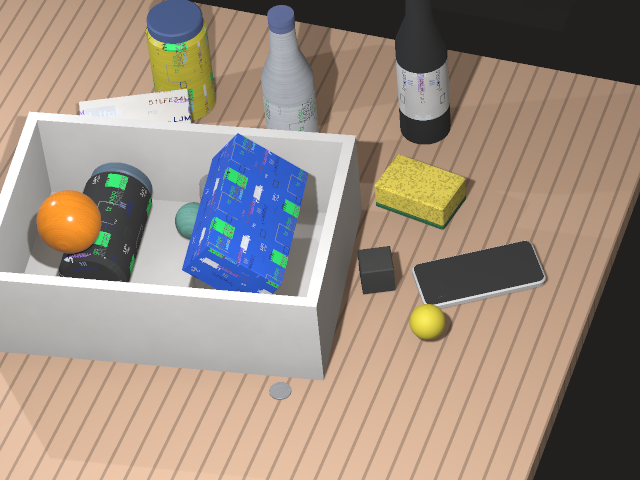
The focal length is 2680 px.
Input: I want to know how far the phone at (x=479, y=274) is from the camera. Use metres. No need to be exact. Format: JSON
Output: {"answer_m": 3.0}
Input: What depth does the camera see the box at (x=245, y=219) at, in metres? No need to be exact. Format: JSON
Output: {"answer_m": 2.9}
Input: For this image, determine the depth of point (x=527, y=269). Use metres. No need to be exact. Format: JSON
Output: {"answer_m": 3.0}
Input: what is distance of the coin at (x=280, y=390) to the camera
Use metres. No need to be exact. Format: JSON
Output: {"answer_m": 2.9}
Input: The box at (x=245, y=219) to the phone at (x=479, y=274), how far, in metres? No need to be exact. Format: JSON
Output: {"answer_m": 0.3}
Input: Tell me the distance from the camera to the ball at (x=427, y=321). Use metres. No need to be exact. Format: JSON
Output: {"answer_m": 2.9}
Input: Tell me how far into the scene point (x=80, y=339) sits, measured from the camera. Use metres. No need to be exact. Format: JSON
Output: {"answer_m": 2.9}
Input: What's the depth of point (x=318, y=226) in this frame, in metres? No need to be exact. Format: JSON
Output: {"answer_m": 3.1}
